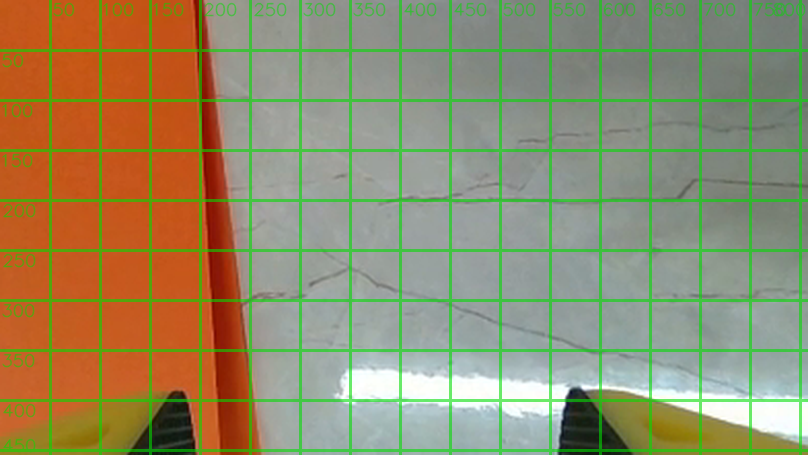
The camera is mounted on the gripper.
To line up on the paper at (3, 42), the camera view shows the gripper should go up.
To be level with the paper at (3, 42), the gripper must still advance nine centimetres.
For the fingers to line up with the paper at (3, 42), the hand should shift eight centimetres left.
